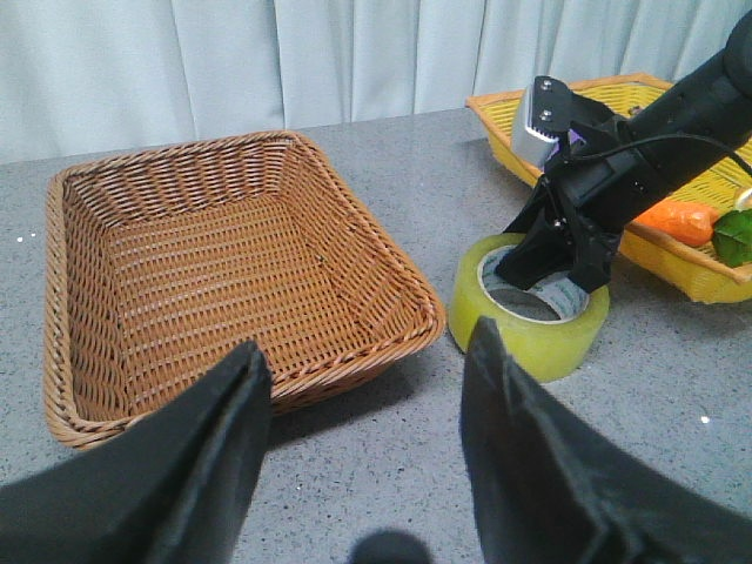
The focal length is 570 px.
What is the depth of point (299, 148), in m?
0.58
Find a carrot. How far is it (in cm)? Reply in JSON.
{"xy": [687, 222], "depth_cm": 51.2}
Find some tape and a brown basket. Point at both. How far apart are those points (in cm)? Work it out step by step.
Tape: pixel (549, 347), depth ≈ 39.4 cm
Brown basket: pixel (192, 249), depth ≈ 52.9 cm
Difference in the image plane ≈ 29.5 cm
Depth difference = 52.9 - 39.4 = 13.5 cm
Total distance = √(difference in the image plane² + depth difference²) = √(29.5² + 13.5²) = 32.4 cm
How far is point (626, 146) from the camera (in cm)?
36.0
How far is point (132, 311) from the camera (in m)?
0.46
